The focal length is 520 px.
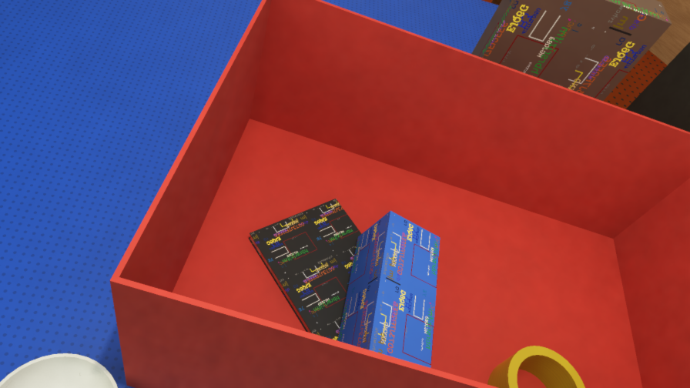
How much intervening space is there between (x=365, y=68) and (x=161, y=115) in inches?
11.48

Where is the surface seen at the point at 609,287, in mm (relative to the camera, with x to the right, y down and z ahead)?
(383, 135, 753)

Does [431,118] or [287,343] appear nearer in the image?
[287,343]

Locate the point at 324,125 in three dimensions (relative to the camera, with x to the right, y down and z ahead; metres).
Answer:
(-0.029, -0.097, 0.743)

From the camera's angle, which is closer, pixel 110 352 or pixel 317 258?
pixel 110 352

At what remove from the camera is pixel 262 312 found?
23.05 inches

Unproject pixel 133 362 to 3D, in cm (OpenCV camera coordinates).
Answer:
(-18.4, 14.7, 45.3)

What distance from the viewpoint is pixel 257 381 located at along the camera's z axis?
43.3cm

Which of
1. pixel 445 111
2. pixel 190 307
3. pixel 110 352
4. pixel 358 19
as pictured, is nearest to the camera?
pixel 190 307

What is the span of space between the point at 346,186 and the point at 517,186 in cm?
25.5

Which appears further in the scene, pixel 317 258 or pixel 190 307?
pixel 317 258

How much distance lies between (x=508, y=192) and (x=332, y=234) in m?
0.292

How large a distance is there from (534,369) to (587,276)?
0.201 m

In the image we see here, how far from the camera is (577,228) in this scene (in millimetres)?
809

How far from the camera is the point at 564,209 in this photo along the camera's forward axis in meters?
0.786

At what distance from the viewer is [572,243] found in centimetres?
78.6

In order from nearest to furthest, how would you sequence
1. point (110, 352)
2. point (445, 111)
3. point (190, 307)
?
1. point (190, 307)
2. point (110, 352)
3. point (445, 111)

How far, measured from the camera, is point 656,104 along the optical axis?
2112 mm

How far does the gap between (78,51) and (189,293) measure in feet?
1.371

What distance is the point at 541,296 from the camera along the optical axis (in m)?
0.709

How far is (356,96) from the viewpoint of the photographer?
0.693 m

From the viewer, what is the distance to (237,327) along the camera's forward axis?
1.179 feet

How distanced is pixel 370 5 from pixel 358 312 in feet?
2.278
